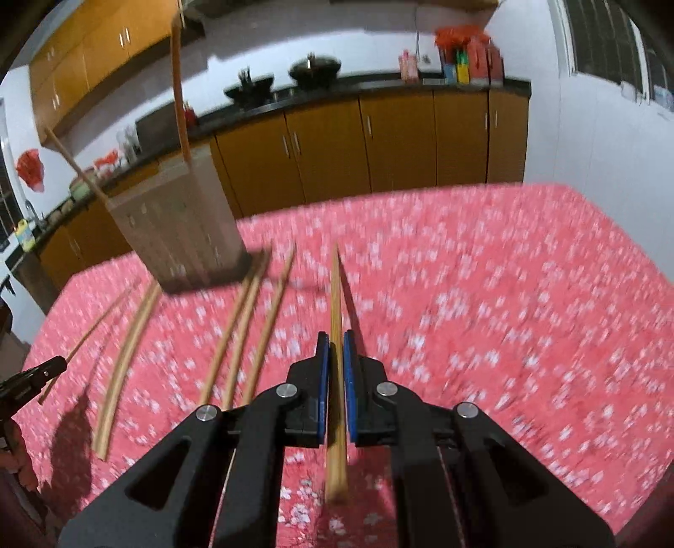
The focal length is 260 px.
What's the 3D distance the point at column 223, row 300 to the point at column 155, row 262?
about 104 mm
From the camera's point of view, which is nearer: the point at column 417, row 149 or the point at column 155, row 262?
the point at column 155, row 262
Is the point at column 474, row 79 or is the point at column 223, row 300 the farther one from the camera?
the point at column 474, row 79
